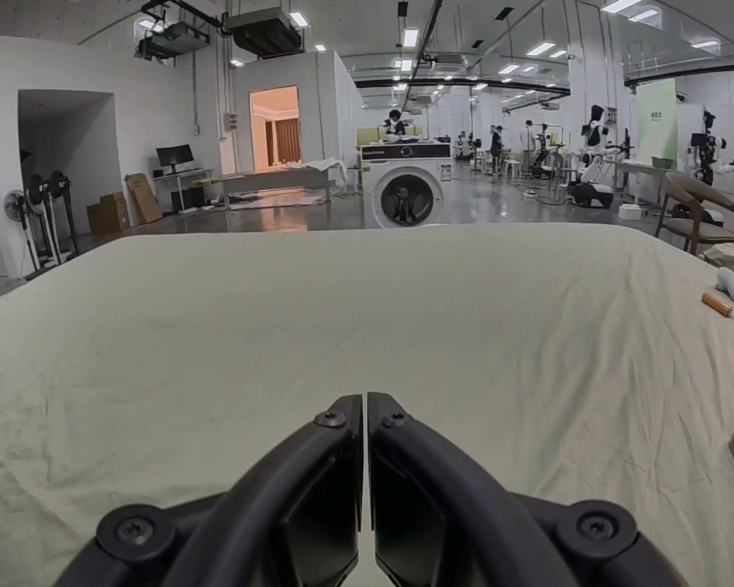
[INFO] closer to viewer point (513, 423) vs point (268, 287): point (513, 423)
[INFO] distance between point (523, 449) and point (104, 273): 99.8cm
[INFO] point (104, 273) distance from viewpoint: 71.0cm
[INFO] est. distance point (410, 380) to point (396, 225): 188.5cm
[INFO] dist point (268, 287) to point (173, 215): 587.3cm
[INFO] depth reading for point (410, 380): 35.3cm
